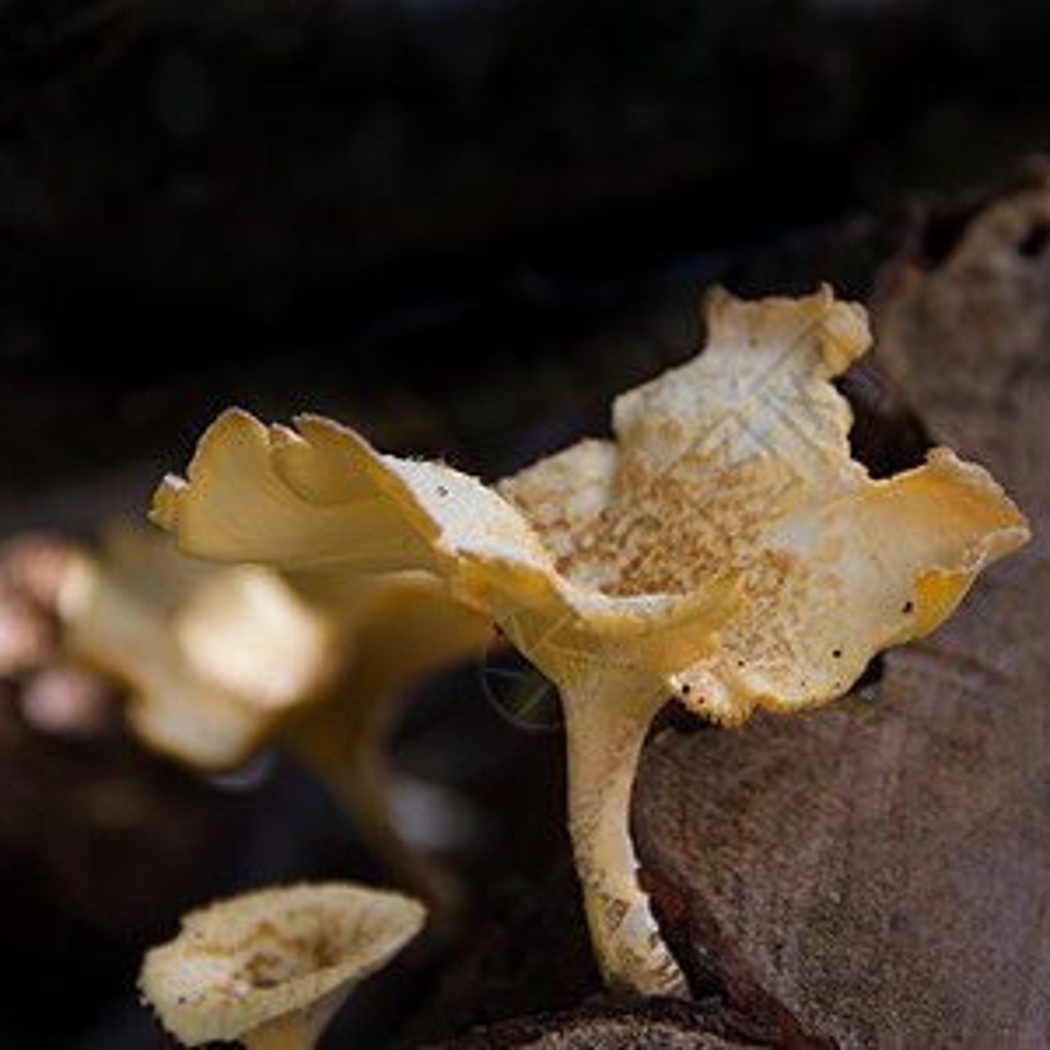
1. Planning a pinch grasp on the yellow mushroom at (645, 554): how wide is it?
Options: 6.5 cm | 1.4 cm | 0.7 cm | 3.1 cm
6.5 cm
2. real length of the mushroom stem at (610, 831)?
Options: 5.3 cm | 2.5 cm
2.5 cm
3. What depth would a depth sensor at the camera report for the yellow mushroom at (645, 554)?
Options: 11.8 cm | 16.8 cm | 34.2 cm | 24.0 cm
16.8 cm
